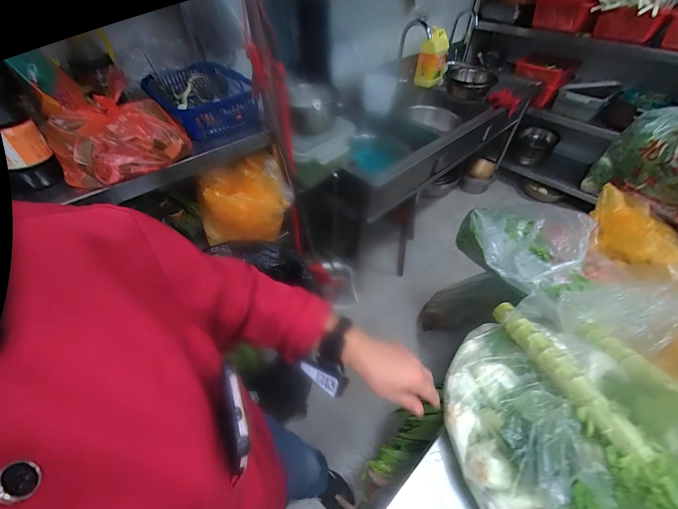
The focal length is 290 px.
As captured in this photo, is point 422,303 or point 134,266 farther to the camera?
point 422,303

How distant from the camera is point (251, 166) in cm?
90.2

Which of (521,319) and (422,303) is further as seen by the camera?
(422,303)

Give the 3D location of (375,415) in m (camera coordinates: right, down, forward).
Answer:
(0.162, 0.715, 1.278)

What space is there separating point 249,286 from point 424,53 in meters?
1.95

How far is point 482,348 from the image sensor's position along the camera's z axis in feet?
1.91

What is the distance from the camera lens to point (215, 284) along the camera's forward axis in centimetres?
27.2

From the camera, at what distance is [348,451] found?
121.6 centimetres

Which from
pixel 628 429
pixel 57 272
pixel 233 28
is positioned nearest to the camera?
pixel 57 272

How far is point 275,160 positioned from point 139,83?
0.44m

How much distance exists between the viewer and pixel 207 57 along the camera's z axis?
0.92m

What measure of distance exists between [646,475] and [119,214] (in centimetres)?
66.1

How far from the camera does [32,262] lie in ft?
0.54

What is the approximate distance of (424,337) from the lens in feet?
5.38

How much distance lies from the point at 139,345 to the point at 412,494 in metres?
0.53

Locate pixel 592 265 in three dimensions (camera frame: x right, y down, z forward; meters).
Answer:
(0.649, 0.028, 0.734)

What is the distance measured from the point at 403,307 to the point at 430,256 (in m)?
0.41

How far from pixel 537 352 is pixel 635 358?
0.18m

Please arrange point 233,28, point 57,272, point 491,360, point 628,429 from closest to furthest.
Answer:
point 57,272 → point 628,429 → point 491,360 → point 233,28

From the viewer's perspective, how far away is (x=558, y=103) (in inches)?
85.26

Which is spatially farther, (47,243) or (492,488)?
(492,488)

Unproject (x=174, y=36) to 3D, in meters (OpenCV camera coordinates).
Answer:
(-0.454, -0.601, 0.792)

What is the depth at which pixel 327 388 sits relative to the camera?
39.9 centimetres
